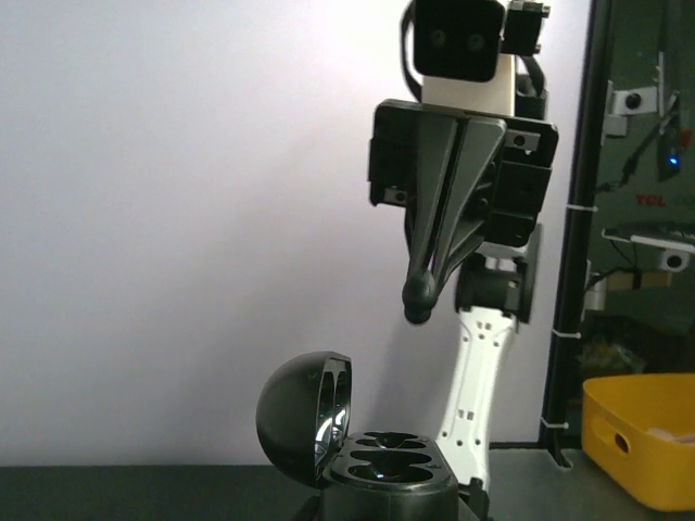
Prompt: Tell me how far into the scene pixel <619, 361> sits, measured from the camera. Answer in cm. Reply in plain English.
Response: From the viewpoint of this photo, pixel <619, 361> is 277.6 centimeters away.

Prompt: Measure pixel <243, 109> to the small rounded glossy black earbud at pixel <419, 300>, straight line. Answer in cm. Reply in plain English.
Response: The vector from pixel <243, 109> to the small rounded glossy black earbud at pixel <419, 300> has a length of 58.3 centimeters.

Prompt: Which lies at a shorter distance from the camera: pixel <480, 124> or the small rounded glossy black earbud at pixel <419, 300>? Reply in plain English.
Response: For pixel <480, 124> versus the small rounded glossy black earbud at pixel <419, 300>, closer to the camera is the small rounded glossy black earbud at pixel <419, 300>.

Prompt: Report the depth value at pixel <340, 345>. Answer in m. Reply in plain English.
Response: Pixel <340, 345> lies at roughly 0.761 meters from the camera.

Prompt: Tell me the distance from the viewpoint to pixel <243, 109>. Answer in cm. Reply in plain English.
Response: The z-distance from the camera to pixel <243, 109> is 70.1 centimeters.

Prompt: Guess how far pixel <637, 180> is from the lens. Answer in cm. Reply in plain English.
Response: The estimated depth of pixel <637, 180> from the camera is 251.1 centimeters.

